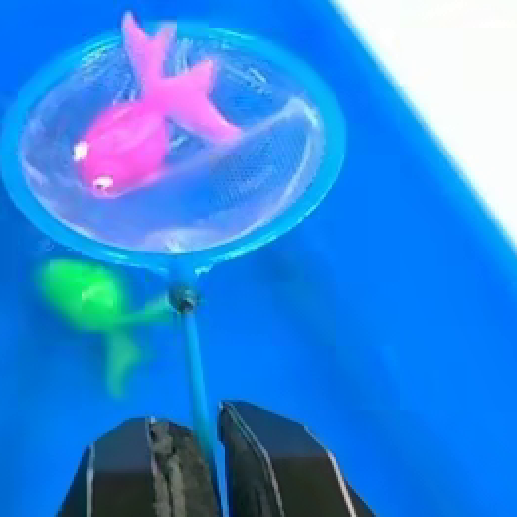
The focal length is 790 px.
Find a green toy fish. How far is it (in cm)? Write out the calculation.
Pixel: (86, 293)
Opposite edges: (38, 282), (140, 346)
Size in the image = √((140 − 38)² + (346 − 282)²) = 120 px
Actual size ≈ 3.2 cm
Distance from the camera = focal length × actual size / size in the image = 790 × 3.2 / 120 = 21.1 cm
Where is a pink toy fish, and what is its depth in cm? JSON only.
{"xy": [120, 154], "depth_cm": 16.9}
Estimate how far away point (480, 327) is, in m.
0.193
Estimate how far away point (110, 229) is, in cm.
16.0
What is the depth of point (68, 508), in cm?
7.0
